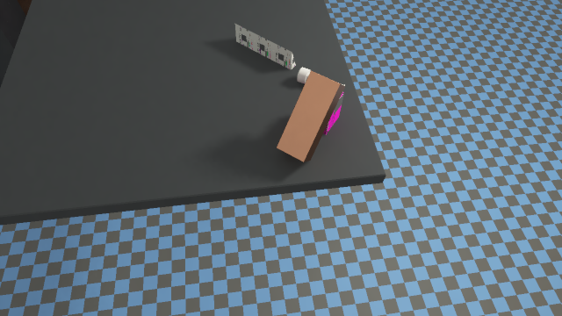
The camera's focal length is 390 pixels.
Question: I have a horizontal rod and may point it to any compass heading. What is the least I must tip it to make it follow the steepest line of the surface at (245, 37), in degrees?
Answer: 90 degrees

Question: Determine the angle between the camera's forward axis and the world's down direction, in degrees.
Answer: 35 degrees

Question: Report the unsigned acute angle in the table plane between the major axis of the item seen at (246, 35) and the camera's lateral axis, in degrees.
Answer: 36 degrees

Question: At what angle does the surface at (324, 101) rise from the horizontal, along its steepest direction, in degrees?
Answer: 45 degrees

